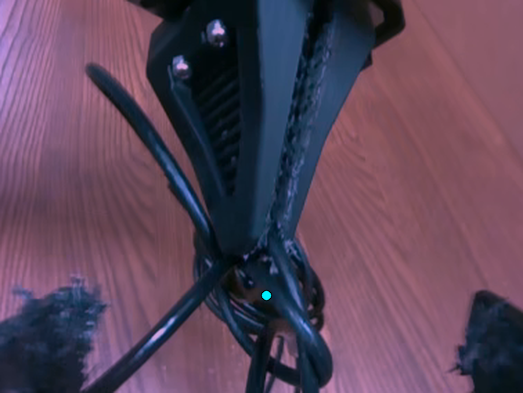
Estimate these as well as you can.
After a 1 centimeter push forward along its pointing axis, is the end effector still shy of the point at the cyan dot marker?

yep

